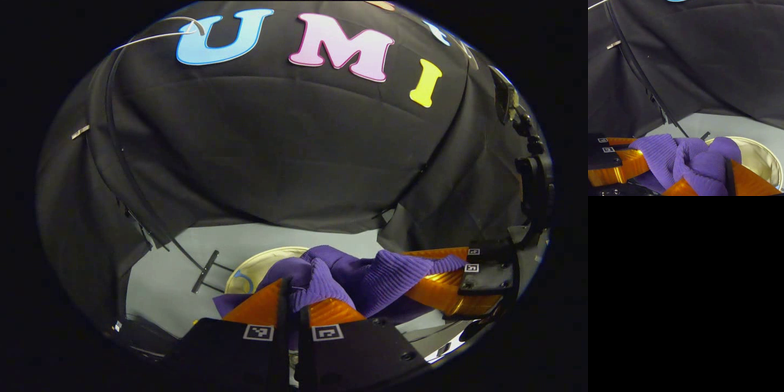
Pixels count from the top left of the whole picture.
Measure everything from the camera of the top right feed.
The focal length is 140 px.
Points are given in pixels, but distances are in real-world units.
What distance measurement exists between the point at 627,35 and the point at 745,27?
76.6 centimetres

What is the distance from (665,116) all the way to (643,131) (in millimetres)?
275

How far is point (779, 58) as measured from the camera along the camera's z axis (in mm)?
487

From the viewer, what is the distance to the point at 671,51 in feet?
2.705

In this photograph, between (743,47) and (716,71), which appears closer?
(743,47)

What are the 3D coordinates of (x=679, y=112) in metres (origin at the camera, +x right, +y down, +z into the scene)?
(-0.055, 0.143, 1.195)

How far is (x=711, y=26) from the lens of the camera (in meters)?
0.559

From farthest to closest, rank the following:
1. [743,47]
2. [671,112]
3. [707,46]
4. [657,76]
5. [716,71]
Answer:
1. [671,112]
2. [657,76]
3. [716,71]
4. [707,46]
5. [743,47]

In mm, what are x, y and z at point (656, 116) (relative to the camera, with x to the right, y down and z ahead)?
(-279, 187, 1264)

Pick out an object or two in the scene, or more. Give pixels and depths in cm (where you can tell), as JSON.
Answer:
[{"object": "thin black pole", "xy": [635, 66]}, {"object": "purple garment", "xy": [689, 160]}, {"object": "round cream laundry hamper", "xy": [763, 162], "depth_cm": 40.9}]

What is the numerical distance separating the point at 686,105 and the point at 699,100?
0.414 ft

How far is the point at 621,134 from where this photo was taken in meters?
1.218

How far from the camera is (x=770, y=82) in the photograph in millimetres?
610

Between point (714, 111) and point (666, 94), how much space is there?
1.363 feet

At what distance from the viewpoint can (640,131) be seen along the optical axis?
1.261 metres

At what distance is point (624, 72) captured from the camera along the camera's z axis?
3.236 feet

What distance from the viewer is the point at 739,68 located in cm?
65.3

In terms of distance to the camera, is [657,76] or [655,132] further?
[655,132]
